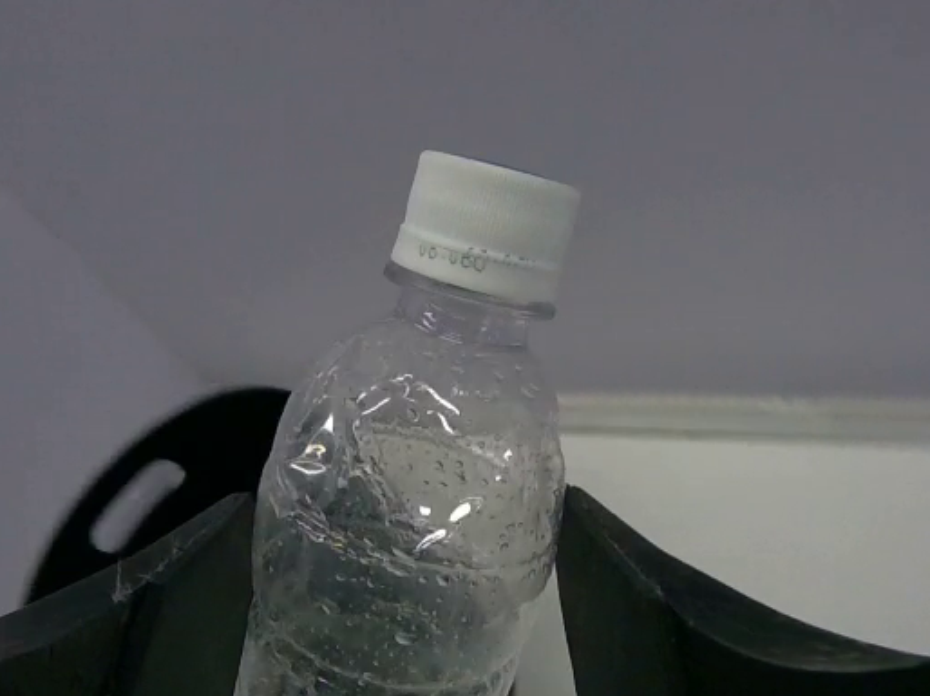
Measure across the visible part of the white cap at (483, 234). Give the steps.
Physical span ≈ 2.2 cm
Opposite edges: (469, 290), (502, 167)
Span in pixels = √((502 − 469)² + (290 − 167)²) = 127 px
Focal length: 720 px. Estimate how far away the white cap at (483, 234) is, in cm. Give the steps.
Distance from the camera = focal length × physical span / span in pixels = 720 × 2.2 / 127 = 12.5 cm
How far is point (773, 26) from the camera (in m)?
0.327
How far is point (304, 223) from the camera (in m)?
0.530
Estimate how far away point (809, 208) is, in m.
0.400
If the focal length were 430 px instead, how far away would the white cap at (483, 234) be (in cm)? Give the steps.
Distance from the camera = focal length × physical span / span in pixels = 430 × 2.2 / 127 = 7.4 cm
